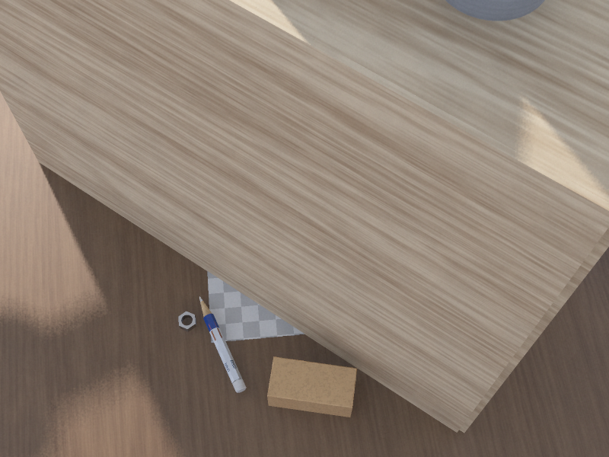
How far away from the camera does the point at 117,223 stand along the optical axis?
3.019 feet

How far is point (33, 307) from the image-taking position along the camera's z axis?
0.881 metres

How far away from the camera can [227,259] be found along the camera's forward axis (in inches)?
32.47

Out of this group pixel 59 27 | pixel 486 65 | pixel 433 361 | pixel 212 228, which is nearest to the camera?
pixel 486 65

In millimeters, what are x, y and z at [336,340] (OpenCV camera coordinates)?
(30, 104, 826)

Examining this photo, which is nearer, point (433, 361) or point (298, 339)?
point (433, 361)

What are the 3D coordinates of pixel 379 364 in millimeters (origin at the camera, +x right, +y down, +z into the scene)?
(67, 122, 806)

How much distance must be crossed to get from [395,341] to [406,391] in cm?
11.0

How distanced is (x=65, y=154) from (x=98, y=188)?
4.9cm

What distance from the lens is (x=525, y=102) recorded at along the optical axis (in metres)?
0.437

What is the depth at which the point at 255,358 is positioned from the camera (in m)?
0.861

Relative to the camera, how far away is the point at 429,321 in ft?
2.140

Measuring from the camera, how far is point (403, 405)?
84.2cm

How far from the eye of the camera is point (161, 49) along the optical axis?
55.6 centimetres

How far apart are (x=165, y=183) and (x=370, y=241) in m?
0.231

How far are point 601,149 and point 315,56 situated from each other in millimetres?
148

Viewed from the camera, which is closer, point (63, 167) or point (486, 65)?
point (486, 65)
